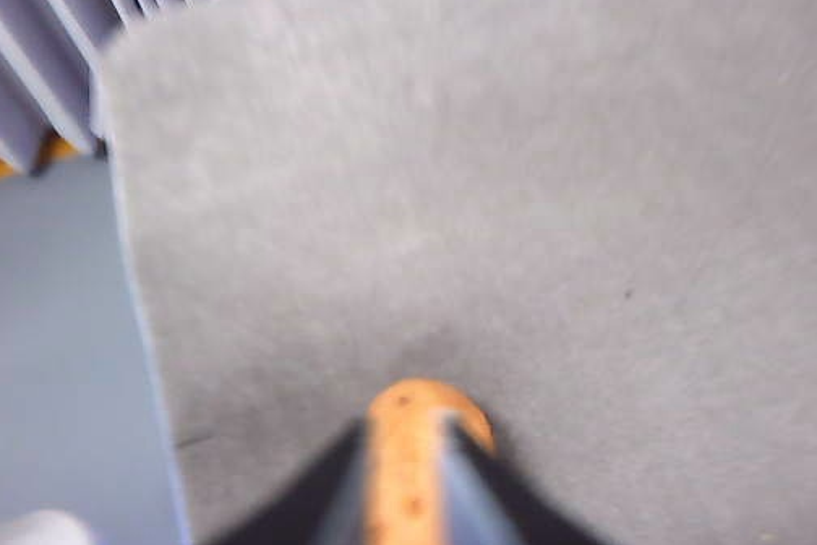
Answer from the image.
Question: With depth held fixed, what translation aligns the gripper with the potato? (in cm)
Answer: left by 0.2, down by 11.0

